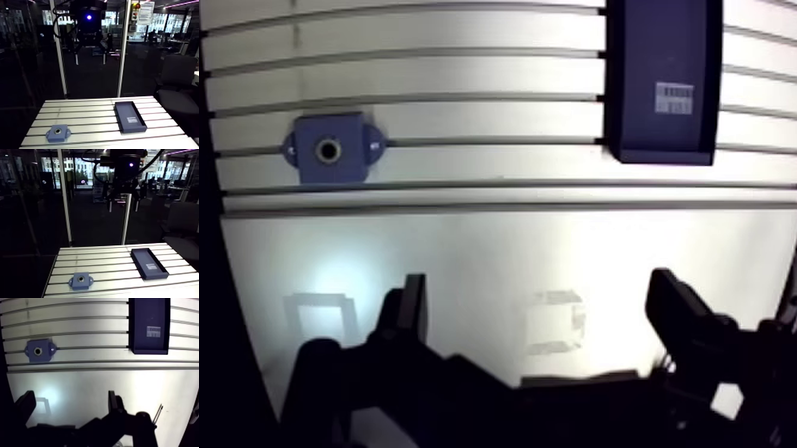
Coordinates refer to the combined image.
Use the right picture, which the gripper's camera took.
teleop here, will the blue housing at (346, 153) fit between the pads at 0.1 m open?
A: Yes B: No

A

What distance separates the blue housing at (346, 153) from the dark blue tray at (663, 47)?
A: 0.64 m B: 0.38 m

B

